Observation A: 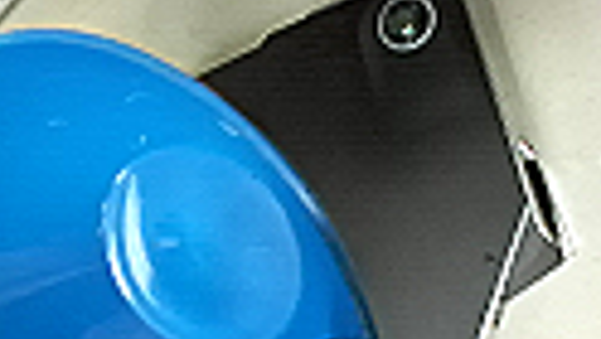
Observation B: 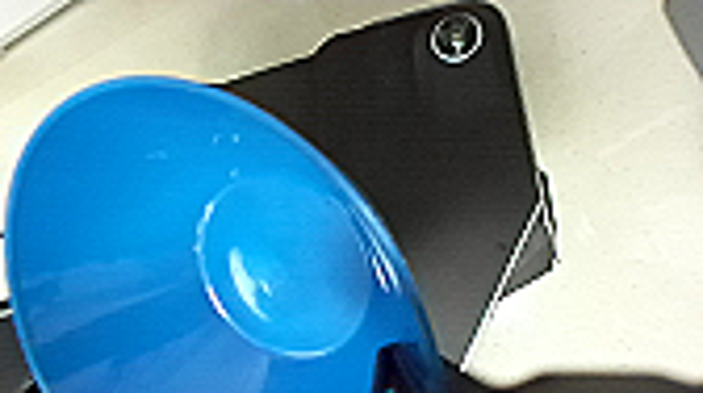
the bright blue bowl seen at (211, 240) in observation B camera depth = 7.3 in.
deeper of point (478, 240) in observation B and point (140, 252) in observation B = Point (478, 240) in observation B.
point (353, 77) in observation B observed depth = 17.9 in.
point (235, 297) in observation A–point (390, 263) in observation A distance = 10.9 in.
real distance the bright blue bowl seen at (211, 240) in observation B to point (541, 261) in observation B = 14.6 in.
